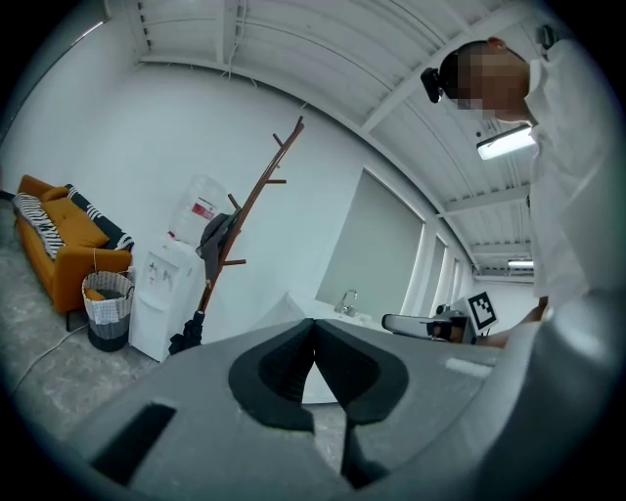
**Question:** If I'm looking through this camera, how far away is the point seen at (211, 241)?
**Answer:** Close to 47 cm.

**Question:** What's the extra depth of the spot at pixel (388, 271) beyond the coat stand seen at (257, 191)?
**Answer:** Close to 127 cm.

**Question:** Range to the spot at pixel (407, 320)?
**Answer:** I'd say 19 cm.

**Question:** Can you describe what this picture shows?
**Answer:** A fisheye view past a gripper's dark jaws shows a white room with an orange sofa, a water dispenser, a wooden coat stand, a sink tap and a person in white on the right.

**Question:** The spot at pixel (294, 296) is how far from the camera?
**Answer:** Roughly 120 cm from the viewpoint.

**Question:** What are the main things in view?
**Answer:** Sofa, cushions, basket, water dispenser, coat stand, tap, person, gripper

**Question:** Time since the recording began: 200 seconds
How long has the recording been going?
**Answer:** 200 seconds

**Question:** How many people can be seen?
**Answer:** There is one person in view.

